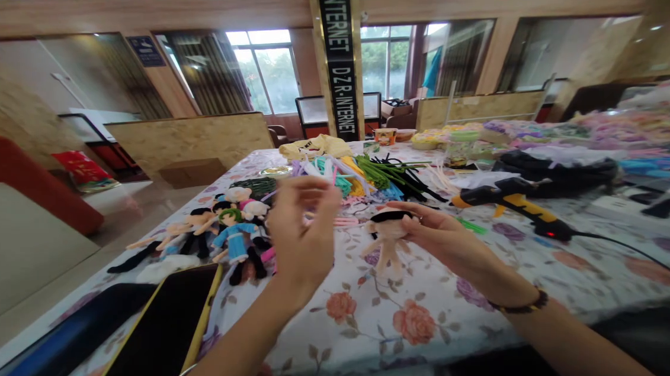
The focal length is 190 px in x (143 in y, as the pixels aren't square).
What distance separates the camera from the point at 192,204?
60.4 cm

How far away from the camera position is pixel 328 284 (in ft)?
0.93

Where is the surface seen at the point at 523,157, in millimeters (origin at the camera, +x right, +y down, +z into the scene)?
(451, -97, 425)

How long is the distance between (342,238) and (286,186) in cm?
25.8

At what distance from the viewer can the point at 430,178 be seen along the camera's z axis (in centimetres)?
58.8

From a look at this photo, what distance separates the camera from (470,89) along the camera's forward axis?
247.3cm

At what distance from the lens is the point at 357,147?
107.3 centimetres

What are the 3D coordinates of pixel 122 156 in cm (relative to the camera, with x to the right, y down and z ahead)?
(-336.1, -67.7, 315.4)

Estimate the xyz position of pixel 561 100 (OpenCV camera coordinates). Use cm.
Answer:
(331.3, -170.9, 254.3)

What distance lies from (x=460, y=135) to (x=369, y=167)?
1.120ft

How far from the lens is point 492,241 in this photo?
323 millimetres

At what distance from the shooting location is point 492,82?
2.18 metres

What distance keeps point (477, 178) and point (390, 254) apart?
1.340 feet

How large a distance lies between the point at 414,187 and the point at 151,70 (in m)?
2.96

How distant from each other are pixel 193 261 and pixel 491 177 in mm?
661

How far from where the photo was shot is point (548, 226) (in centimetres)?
31.1

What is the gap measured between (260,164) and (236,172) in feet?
0.40

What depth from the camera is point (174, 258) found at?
342mm
